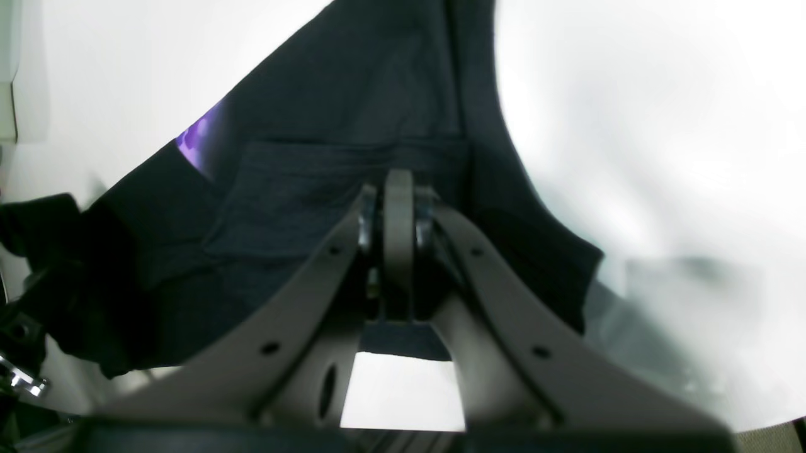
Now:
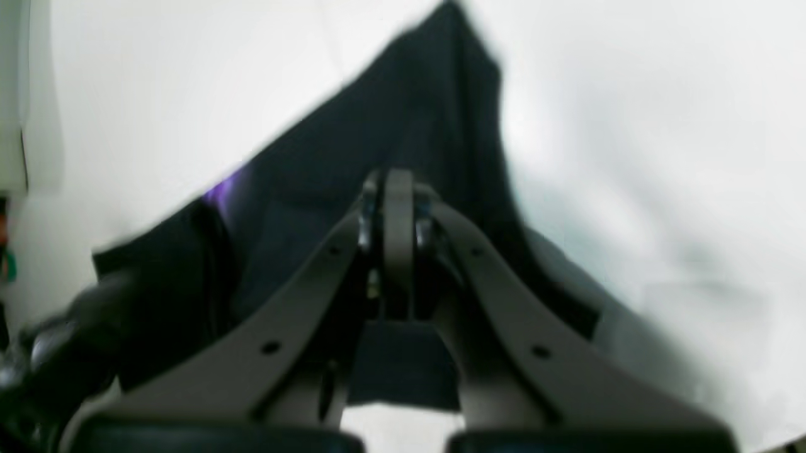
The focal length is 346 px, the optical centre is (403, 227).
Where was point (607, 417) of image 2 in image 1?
on the gripper
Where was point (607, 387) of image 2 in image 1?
on the gripper
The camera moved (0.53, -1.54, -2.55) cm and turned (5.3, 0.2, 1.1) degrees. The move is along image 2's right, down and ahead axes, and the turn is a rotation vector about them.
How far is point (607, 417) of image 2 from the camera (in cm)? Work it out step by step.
Same point in image 1: it moves with the camera, so can't triangulate
Depth ~ 4.6 cm
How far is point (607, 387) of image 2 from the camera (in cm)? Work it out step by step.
Same point in image 1: it moves with the camera, so can't triangulate
Depth ~ 5.2 cm
